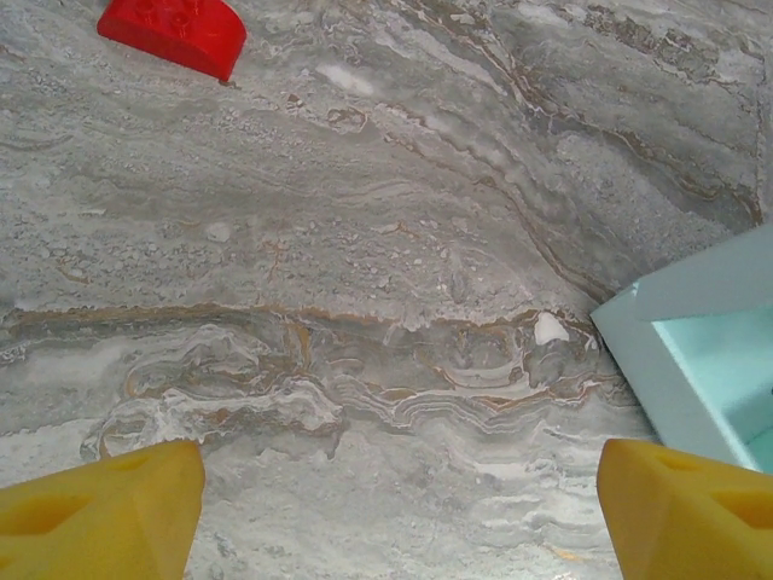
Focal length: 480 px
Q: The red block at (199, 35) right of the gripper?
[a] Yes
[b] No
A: b
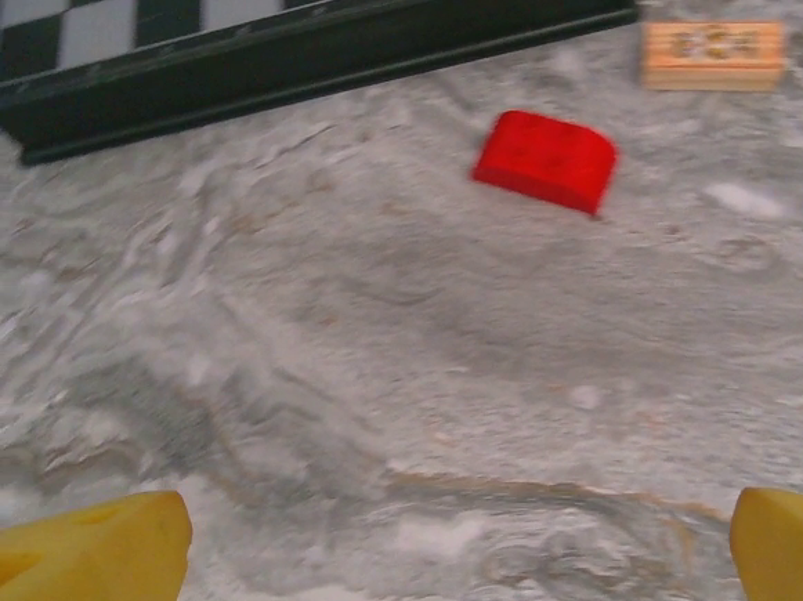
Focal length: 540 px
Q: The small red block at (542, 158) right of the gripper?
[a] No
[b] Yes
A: b
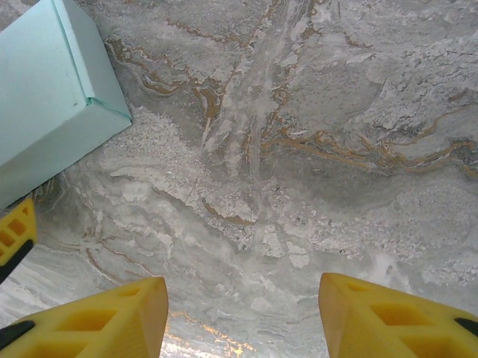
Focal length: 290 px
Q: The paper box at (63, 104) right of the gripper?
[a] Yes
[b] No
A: b
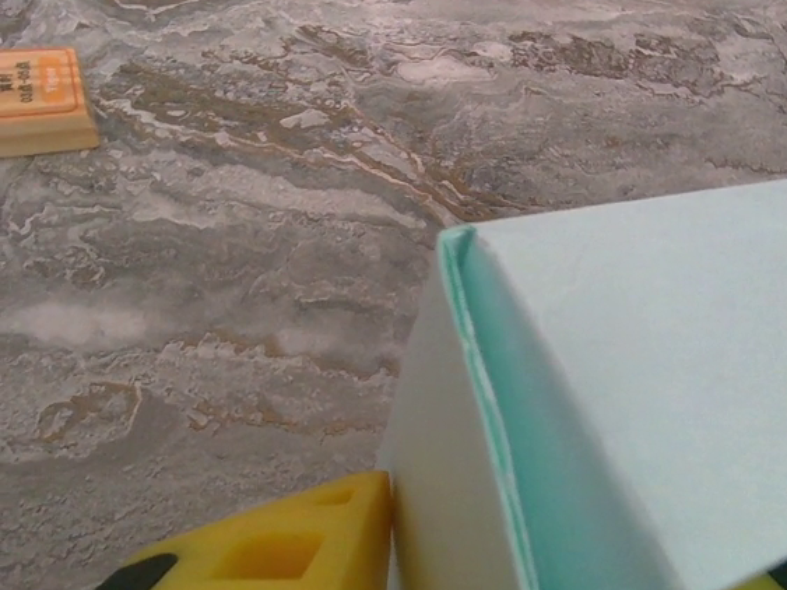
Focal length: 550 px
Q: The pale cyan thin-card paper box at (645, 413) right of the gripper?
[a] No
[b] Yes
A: b
